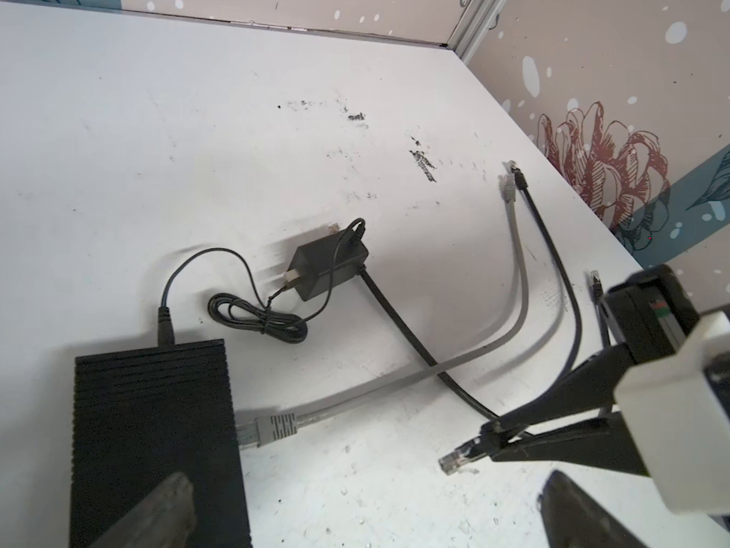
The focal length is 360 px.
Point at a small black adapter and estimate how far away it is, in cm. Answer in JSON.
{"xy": [311, 260], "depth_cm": 24.2}
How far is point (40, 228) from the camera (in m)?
0.213
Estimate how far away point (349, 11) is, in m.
0.528
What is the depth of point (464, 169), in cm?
46.0
